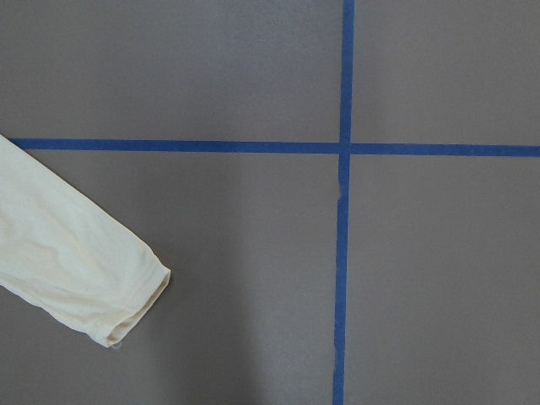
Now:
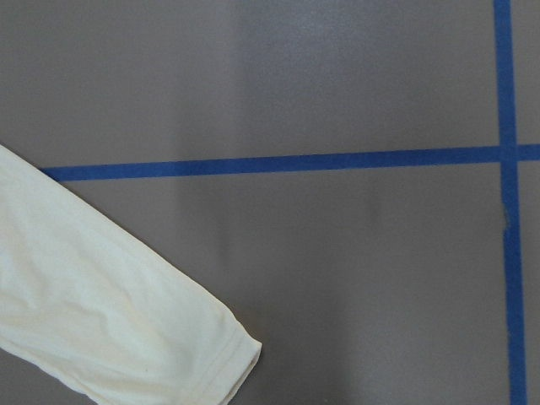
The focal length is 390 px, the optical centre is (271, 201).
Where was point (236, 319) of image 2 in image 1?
[154, 253]
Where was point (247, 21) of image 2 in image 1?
[171, 40]
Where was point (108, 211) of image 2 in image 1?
[61, 173]
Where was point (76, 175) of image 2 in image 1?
[37, 145]
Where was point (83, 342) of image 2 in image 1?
[40, 268]
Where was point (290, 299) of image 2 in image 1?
[193, 241]
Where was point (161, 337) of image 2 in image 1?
[98, 266]
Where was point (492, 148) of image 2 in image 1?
[334, 144]
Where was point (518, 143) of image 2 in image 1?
[351, 141]
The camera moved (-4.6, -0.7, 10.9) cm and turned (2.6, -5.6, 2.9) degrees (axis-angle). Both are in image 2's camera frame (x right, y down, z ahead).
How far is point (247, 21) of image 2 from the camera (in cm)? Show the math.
Same point in image 1: (171, 40)
Lens distortion: small
Corrected for the turn = (171, 40) rotated by (-2.6, 5.6, -2.9) degrees = (205, 67)
Shift in y = 67 - 21 = 46 px
Pixels from centre = 67 - 201 = -134 px
Depth = (focal length * move down - pixels from centre * move ahead) / shift = (390 * (-0.7) - (-134) * 10.9) / 46 = (-273 - (-1460.6)) / 46 = 1187.6 / 46 = 25.8 cm
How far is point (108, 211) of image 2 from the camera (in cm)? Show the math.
Same point in image 1: (61, 173)
Lens distortion: small
Corrected for the turn = (61, 173) rotated by (-2.6, 5.6, -2.9) degrees = (107, 201)
Shift in y = 201 - 211 = -10 px
Pixels from centre = 201 - 201 = 0 px
Depth = (focal length * move down - pixels from centre * move ahead) / shift = (390 * (-0.7) - 0 * 10.9) / (-10) = (-273 - 0) / (-10) = -273 / (-10) = 27.3 cm
